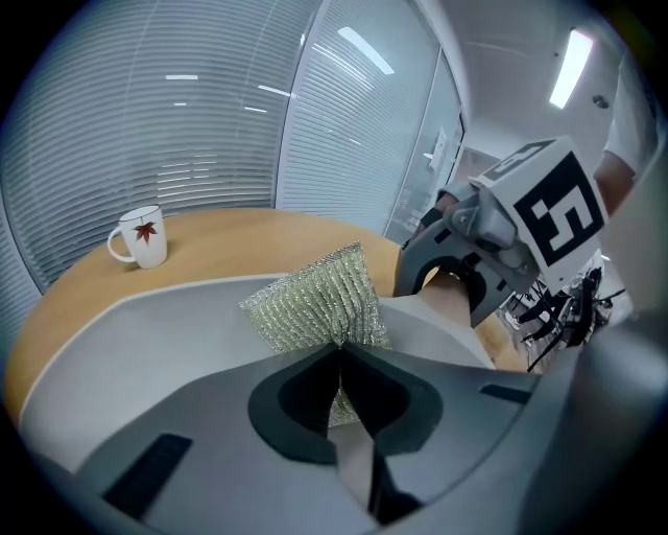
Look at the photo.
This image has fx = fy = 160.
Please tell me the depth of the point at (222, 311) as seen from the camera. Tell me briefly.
Somewhere near 9.1 cm.
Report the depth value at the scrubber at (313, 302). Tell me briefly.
Roughly 11.2 cm.
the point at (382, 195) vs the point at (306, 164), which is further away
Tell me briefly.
the point at (382, 195)
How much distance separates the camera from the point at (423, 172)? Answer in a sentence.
It's roughly 145.3 cm from the lens.
